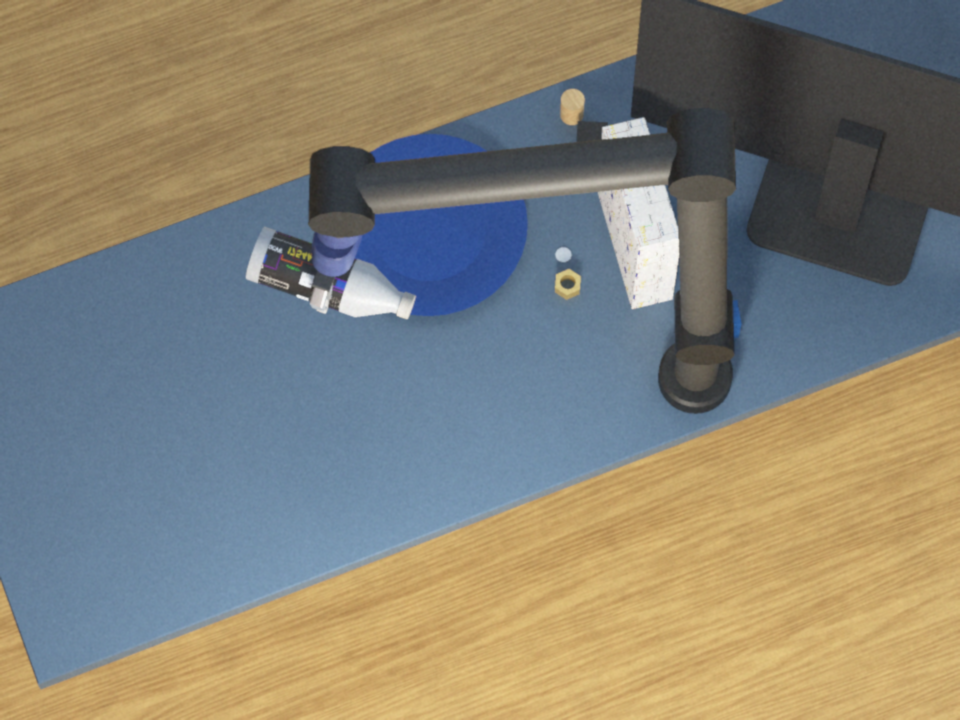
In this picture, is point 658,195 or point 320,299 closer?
point 320,299

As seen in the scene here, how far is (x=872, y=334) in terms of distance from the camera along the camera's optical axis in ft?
13.098

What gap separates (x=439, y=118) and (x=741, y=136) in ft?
3.802

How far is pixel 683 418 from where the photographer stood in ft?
12.973

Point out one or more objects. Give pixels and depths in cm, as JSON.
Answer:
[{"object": "nut", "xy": [571, 277], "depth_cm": 401.1}, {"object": "bottle", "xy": [299, 273], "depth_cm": 361.4}]

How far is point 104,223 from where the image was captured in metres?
4.957

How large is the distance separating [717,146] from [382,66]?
1845 mm

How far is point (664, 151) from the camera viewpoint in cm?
328.3

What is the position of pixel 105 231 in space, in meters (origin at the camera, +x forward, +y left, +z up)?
(4.952, 0.604, 0.207)

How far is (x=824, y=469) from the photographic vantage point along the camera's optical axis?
15.766ft

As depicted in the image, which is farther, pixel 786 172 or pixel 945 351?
pixel 945 351

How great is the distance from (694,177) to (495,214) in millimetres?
812

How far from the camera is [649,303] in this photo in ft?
13.133

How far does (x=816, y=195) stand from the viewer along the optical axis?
4.050 meters

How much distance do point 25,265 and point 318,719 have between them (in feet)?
2.918

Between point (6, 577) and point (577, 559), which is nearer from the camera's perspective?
point (6, 577)

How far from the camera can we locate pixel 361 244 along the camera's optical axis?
4030mm

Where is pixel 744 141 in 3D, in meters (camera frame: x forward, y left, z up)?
(3.946, -0.340, 0.281)
